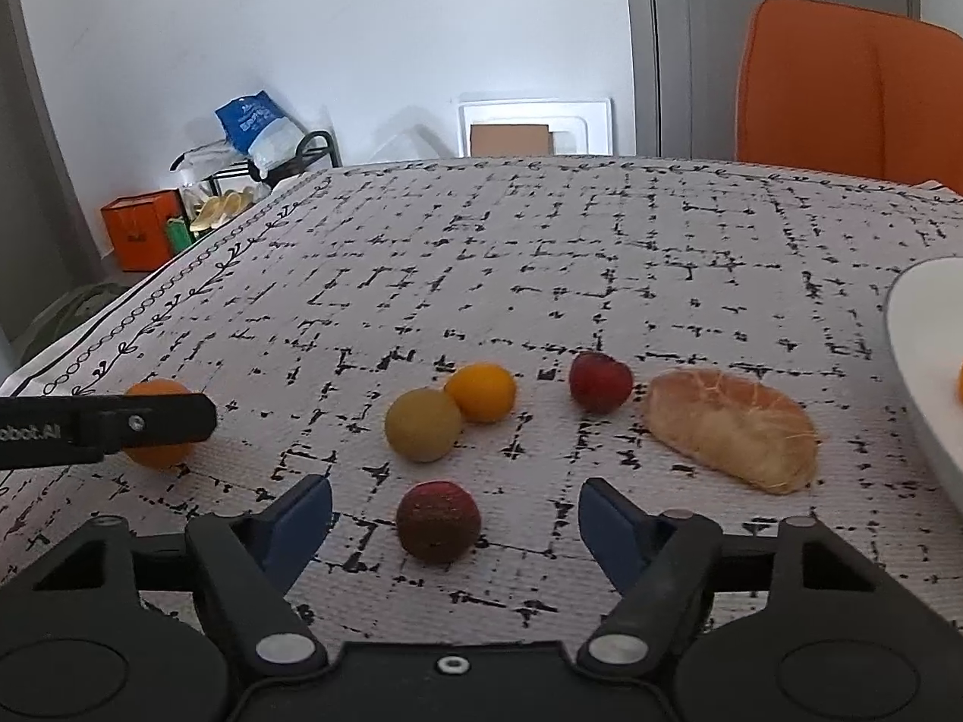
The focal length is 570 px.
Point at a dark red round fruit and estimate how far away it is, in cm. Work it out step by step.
Location: (438, 521)
Opposite edges: (395, 523), (481, 523)
Span in pixels = 481 − 395 = 86 px
True span ≈ 2.6 cm
Depth = focal length × true span / span in pixels = 570 × 2.6 / 86 = 17.2 cm
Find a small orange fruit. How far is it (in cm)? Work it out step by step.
Location: (481, 392)
Opposite edges: (466, 366), (503, 419)
Span in pixels = √((503 − 466)² + (419 − 366)²) = 65 px
True span ≈ 2.5 cm
Depth = focal length × true span / span in pixels = 570 × 2.5 / 65 = 21.9 cm
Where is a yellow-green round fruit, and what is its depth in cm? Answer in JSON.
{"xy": [423, 424], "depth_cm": 20.0}
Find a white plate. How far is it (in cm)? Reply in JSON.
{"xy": [931, 335], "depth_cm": 18.1}
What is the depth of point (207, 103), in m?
1.936
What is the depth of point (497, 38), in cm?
151.9
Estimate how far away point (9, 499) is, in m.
0.209
